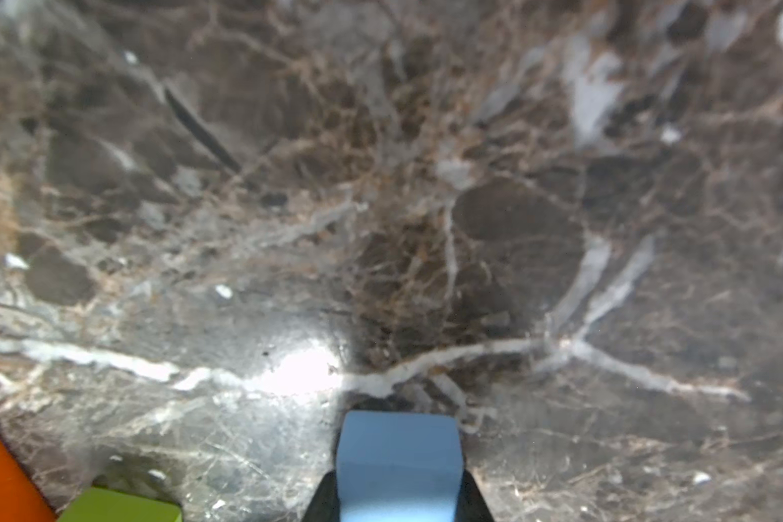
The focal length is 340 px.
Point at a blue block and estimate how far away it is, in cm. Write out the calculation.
Position in the image: (399, 452)
Opposite edges: (339, 498), (457, 498)
Size in pixels = 457 - 339 = 118 px
Real size ≈ 2.7 cm
Depth = focal length · real size / size in pixels = 340 · 2.7 / 118 = 7.8 cm
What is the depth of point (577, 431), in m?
0.088
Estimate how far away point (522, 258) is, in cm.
7.0
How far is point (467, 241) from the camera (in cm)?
6.9
